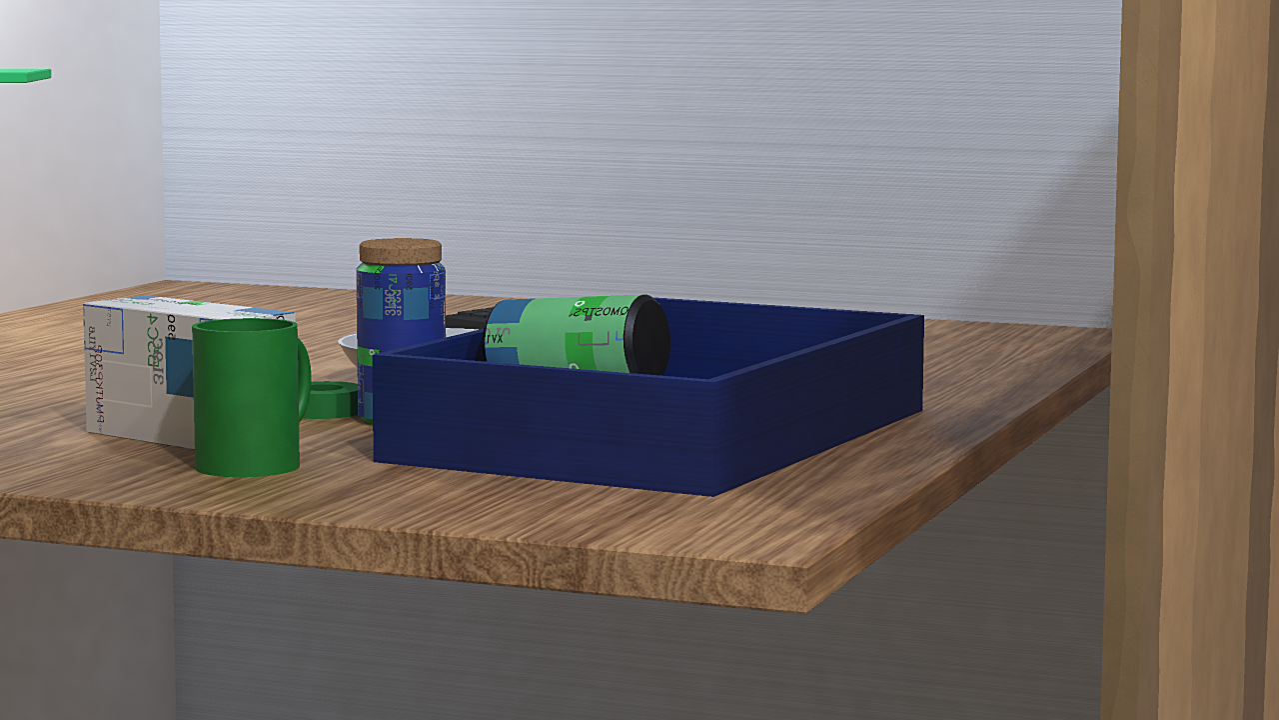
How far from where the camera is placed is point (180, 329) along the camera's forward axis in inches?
71.85

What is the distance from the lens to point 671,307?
2084mm

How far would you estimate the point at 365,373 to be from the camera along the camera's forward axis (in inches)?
75.83

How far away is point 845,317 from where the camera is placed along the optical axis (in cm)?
201.6

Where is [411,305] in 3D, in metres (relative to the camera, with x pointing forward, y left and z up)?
(1.909, 0.168, 0.040)

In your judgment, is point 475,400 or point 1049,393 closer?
point 475,400

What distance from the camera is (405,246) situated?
1.905 m

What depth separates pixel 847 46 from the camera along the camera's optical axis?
2540 millimetres

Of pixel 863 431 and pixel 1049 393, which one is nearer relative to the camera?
pixel 863 431

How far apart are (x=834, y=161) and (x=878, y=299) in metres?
0.143

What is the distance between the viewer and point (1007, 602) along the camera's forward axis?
2558mm

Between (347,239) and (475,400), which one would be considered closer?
(475,400)

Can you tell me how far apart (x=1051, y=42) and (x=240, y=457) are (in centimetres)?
105.6

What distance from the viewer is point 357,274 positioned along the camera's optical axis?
192.6 cm

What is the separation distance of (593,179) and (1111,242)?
1.761 ft

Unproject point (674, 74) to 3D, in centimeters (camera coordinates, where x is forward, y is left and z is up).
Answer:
(260.9, -3.6, 28.8)

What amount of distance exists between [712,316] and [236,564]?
0.986 m
